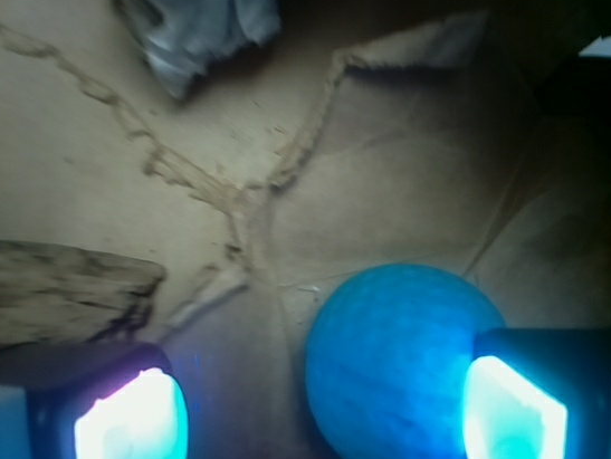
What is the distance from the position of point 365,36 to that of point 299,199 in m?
0.046

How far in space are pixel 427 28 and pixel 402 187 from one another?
3.3 centimetres

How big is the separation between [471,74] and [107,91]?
85 millimetres

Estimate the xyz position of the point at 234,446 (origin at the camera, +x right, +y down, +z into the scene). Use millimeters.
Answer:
(-16, 47, 78)

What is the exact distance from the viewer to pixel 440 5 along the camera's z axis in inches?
3.66

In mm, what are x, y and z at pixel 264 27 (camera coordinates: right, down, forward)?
(-8, -41, 74)

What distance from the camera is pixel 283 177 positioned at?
0.081 m

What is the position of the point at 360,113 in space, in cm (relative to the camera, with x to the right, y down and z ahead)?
(1.2, -2.6, 8.3)

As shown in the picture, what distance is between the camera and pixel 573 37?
88 millimetres

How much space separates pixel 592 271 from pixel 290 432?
0.253ft

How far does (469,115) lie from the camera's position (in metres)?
0.088

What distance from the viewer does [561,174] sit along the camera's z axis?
85 millimetres

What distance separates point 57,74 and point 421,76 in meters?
0.083

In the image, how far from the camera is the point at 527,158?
8.9 cm

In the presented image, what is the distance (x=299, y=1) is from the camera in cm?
9.1

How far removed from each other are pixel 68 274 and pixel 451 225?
0.273 ft

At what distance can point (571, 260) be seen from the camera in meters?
0.081

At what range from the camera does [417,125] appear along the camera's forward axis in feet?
0.283
